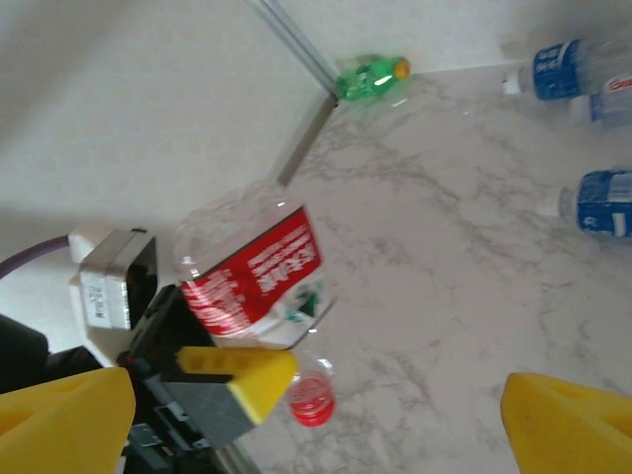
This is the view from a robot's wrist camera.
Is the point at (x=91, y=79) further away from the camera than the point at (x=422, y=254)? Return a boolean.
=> true
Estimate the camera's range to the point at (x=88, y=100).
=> about 63.9 centimetres
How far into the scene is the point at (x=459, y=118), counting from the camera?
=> about 60.4 centimetres
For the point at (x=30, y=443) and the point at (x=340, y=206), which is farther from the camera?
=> the point at (x=340, y=206)
